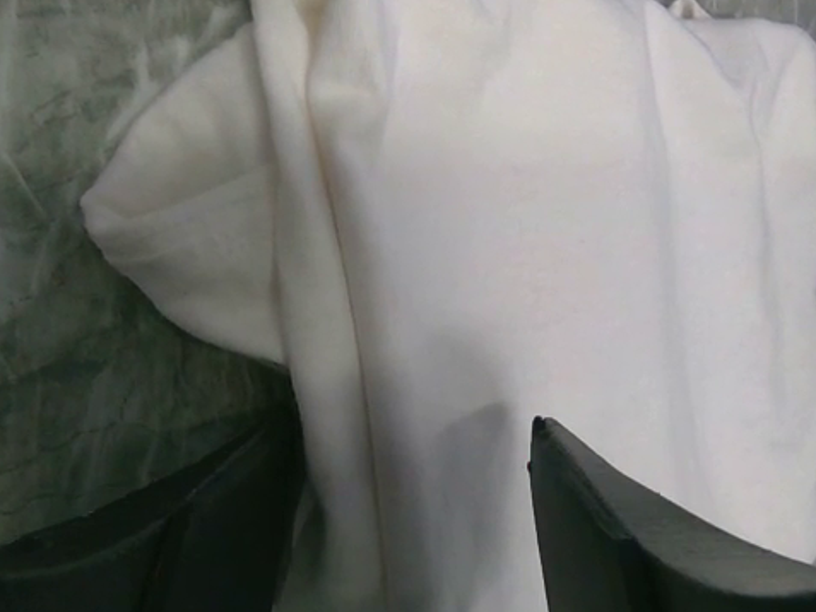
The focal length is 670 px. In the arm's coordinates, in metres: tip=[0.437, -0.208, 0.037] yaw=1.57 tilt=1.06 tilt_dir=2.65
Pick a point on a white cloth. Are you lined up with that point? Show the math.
White cloth: pixel (481, 187)
Going straight down, the gripper lands at: (412, 429)
Offset right in the picture ≈ 0.015 m
Offset up in the picture ≈ 0.055 m
Picture right, in the arm's axes = (cos(yaw), sin(yaw)) = (cos(1.57), sin(1.57)) = (0.001, 1.000)
Picture up, in the arm's axes = (-sin(yaw), cos(yaw)) = (-1.000, 0.001)
Move = offset right · picture right + offset up · picture up = 0.015 · (0.001, 1.000) + 0.055 · (-1.000, 0.001) = (-0.055, 0.015) m
Target = tip + move = (0.437, -0.208) + (-0.055, 0.015) = (0.382, -0.193) m
Length of the move = √((-0.055)² + 0.015²) = 0.057 m
Lined up (within 0.02 m)? 0.057 ≥ 0.02, so no
